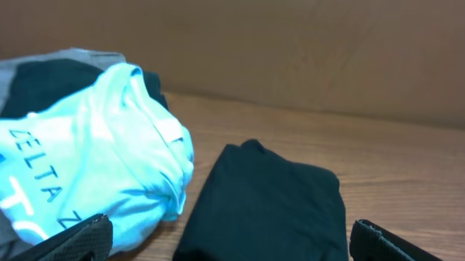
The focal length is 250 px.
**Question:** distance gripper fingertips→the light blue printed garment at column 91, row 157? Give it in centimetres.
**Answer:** 17.8cm

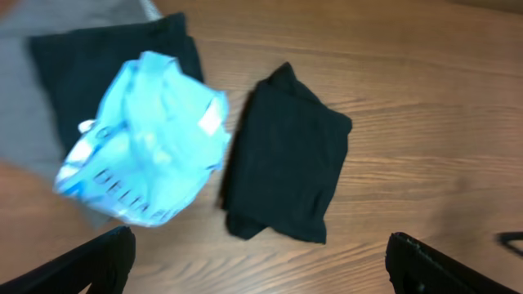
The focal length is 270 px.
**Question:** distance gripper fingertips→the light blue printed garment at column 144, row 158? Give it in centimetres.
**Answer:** 24.1cm

